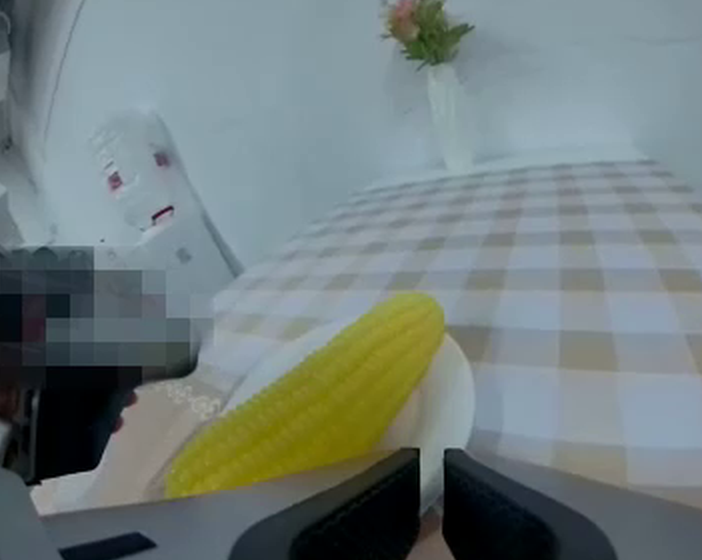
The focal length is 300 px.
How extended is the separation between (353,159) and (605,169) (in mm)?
573

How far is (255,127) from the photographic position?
2.753 feet

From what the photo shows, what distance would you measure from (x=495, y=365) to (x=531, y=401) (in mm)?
30

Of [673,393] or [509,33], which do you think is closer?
[673,393]

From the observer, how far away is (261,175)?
933mm

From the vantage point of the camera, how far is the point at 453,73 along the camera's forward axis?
49.0 cm

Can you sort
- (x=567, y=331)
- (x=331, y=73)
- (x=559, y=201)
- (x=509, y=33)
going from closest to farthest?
1. (x=567, y=331)
2. (x=559, y=201)
3. (x=509, y=33)
4. (x=331, y=73)

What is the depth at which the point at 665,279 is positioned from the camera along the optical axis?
125 mm

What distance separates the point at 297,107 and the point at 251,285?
56.4 centimetres

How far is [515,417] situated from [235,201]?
3.660 feet

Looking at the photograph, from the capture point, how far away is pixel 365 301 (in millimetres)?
249

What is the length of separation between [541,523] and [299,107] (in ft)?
2.848

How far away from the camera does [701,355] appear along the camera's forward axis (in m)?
0.078

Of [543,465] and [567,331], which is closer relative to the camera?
[543,465]

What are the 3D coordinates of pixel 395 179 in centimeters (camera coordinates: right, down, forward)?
(9.0, -22.3, 64.5)

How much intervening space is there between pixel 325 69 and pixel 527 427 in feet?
2.579

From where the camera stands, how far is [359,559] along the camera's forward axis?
0.069 meters

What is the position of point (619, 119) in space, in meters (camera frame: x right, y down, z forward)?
(0.470, -0.316, 0.376)

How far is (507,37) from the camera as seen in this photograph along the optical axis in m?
0.417

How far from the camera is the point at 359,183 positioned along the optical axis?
0.780m

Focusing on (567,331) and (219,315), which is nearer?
(567,331)

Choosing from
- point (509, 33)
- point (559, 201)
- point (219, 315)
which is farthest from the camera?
point (509, 33)

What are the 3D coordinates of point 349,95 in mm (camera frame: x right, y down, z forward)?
(-22, -425, 653)
